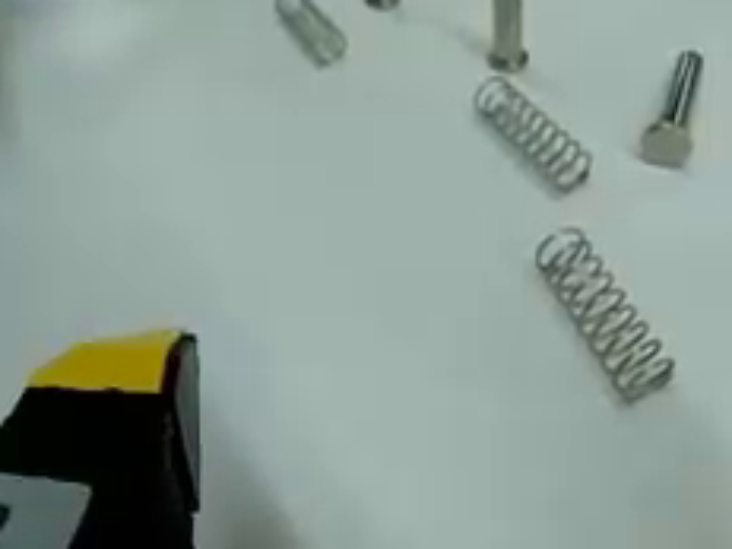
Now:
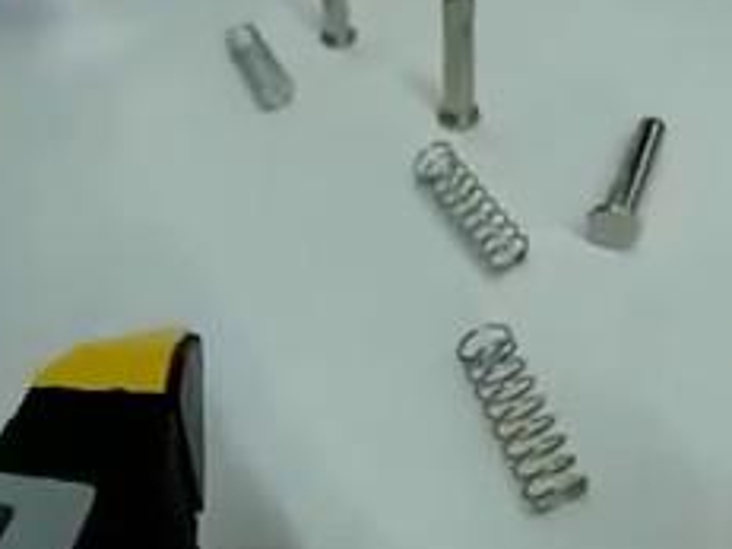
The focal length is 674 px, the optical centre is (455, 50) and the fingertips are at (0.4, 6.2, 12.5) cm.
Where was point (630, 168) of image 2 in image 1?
[675, 95]
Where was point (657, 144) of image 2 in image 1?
[697, 73]
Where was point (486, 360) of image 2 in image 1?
[563, 264]
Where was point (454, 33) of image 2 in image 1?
out of view
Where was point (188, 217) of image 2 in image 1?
[254, 164]
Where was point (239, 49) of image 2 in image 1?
[288, 12]
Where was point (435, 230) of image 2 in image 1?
[498, 156]
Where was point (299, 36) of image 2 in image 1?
[345, 0]
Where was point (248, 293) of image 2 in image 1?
[313, 245]
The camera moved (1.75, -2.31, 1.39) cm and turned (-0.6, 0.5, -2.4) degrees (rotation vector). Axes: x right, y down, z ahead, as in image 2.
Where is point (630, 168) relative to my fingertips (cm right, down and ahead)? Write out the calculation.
Match in image 1: (675, 95)
Lens distortion: small
Corrected for the turn = (675, 95) rotated by (0.6, -0.5, 2.4) degrees = (666, 97)
Shift in y = 97 - 168 = -71 px
Pixels from centre = 97 - 50 = 47 px
Depth = (focal length * move down - pixels from centre * move ahead) / shift = (674 * (-2.31) - 47 * 1.39) / (-71) = (-1556.94 - 65.33) / (-71) = -1622.27 / (-71) = 22.8 cm
Right of the camera ≈ 6.1 cm
Down from the camera ≈ 4.2 cm
From the fingertips = (right, down, depth) - fingertips = (6.1, 4.2, 22.8) - (0.4, 6.2, 12.5) = (5.7, -2.0, 10.3) cm
Would the fingertips close on that exact spot? no
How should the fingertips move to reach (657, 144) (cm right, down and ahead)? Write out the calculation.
Match in image 1: (697, 73)
Lens distortion: small
Corrected for the turn = (697, 73) rotated by (0.6, -0.5, 2.4) degrees = (689, 76)
Shift in y = 76 - 144 = -68 px
Pixels from centre = 76 - 50 = 26 px
Depth = (focal length * move down - pixels from centre * move ahead) / shift = (674 * (-2.31) - 26 * 1.39) / (-68) = (-1556.94 - 36.14) / (-68) = -1593.08 / (-68) = 23.4 cm
Right of the camera ≈ 7.3 cm
Down from the camera ≈ 3.4 cm
From the fingertips = (right, down, depth) - fingertips = (7.3, 3.4, 23.4) - (0.4, 6.2, 12.5) = (6.9, -2.8, 10.9) cm
Would the fingertips close on that exact spot? no
